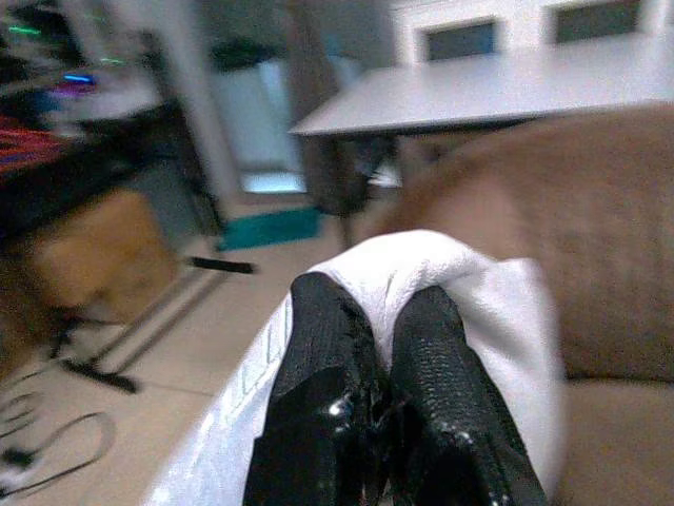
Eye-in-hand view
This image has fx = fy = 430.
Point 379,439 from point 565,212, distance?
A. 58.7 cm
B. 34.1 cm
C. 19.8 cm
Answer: A
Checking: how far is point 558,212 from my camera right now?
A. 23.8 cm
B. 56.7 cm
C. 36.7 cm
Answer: B
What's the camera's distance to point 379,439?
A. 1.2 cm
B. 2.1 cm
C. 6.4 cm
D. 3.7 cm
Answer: C
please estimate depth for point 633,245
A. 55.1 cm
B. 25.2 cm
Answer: A
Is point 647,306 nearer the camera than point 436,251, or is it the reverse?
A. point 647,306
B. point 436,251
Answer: B
